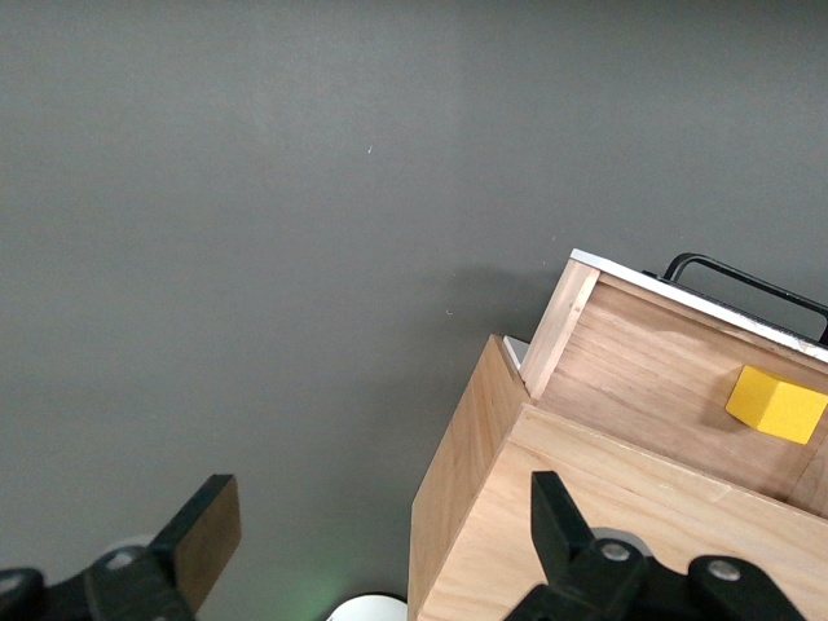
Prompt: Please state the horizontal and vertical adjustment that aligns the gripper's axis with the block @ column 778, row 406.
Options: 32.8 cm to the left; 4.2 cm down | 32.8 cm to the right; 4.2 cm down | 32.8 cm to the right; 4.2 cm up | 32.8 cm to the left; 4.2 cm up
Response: 32.8 cm to the right; 4.2 cm down

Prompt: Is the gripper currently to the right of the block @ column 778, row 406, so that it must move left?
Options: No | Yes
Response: No

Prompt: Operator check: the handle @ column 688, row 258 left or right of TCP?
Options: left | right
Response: right

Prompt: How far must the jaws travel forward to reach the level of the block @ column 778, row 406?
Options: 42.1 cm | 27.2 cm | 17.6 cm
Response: 27.2 cm

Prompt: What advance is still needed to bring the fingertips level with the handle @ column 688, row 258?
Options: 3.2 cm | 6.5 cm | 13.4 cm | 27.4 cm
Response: 27.4 cm

